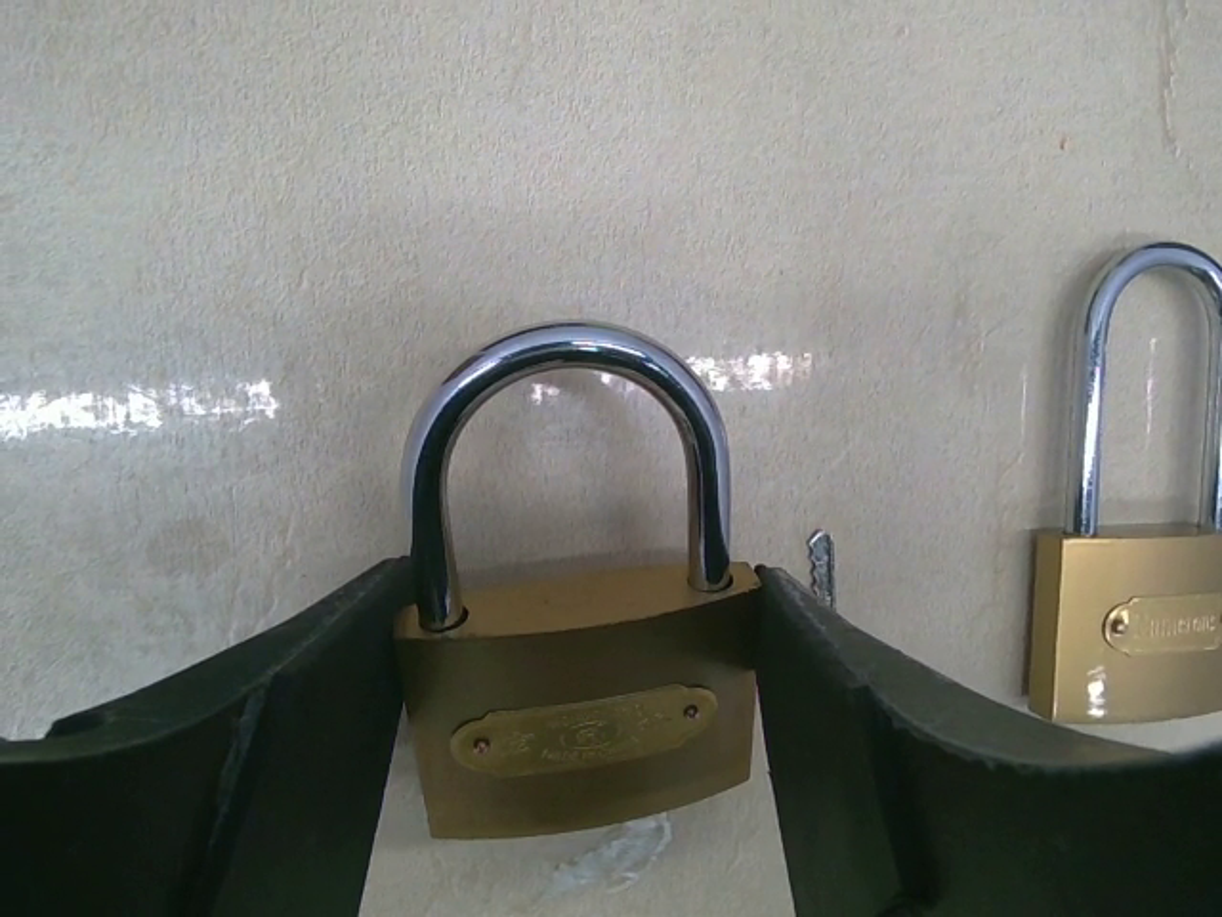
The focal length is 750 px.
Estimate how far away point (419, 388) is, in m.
0.15
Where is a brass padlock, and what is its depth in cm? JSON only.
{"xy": [1127, 597], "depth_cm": 17.3}
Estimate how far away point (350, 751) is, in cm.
11.0
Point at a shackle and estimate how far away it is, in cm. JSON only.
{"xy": [587, 344], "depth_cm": 11.6}
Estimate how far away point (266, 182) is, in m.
0.14
